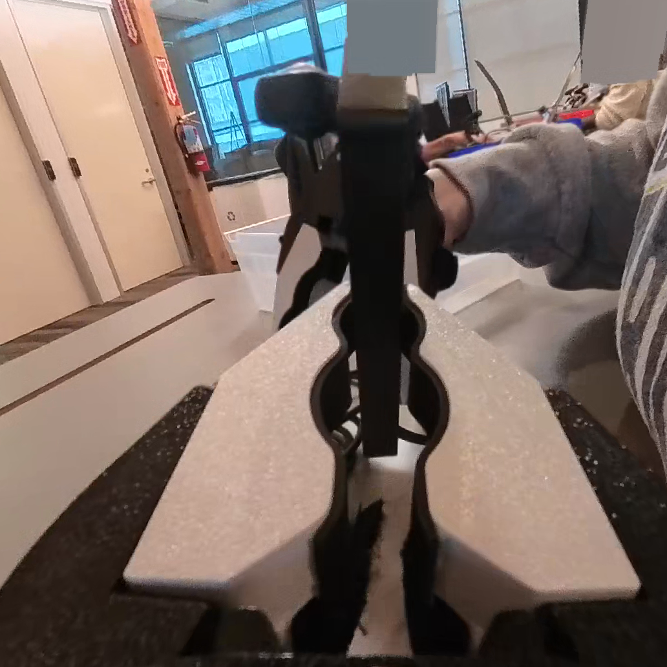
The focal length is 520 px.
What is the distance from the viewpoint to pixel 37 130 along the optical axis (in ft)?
14.01

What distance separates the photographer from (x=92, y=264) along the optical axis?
4.64 meters

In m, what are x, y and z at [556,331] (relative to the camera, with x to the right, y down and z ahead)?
(0.184, -0.002, 0.411)

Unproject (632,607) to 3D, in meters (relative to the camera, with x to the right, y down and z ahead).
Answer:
(0.036, 0.032, 0.058)

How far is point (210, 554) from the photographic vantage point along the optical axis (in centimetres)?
6.8

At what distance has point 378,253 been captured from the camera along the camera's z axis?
10.3 cm

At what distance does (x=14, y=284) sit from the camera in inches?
162.87

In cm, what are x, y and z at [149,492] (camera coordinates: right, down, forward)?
(-2.6, 2.3, 7.7)

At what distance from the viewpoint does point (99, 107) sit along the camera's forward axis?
481.1 cm

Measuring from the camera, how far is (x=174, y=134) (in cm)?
367.6

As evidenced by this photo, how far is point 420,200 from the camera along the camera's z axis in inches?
11.97

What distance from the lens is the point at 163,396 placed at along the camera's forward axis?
0.47m
